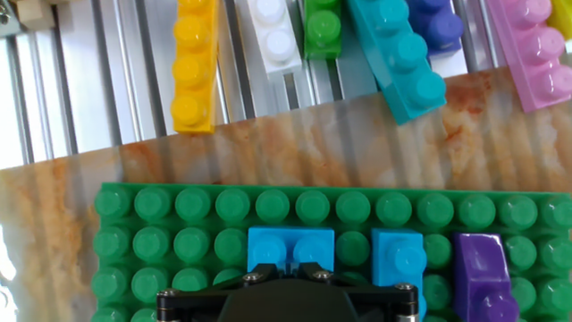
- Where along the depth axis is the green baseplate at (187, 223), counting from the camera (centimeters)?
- 33.0 centimetres.
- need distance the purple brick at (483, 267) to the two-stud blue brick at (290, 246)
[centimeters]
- 14.2 centimetres.
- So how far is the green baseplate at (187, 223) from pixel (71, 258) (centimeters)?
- 11.7 centimetres.
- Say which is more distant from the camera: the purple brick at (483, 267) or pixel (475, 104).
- Pixel (475, 104).
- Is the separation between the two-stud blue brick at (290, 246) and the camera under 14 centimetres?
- No.
